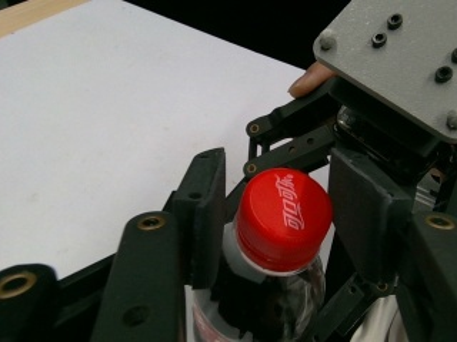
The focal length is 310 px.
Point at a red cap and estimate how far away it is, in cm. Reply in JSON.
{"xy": [284, 210], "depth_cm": 10.1}
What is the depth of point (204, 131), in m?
0.385
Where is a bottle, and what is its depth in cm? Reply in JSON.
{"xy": [260, 304], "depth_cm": 12.5}
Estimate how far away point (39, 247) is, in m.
0.257
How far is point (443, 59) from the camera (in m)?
0.091
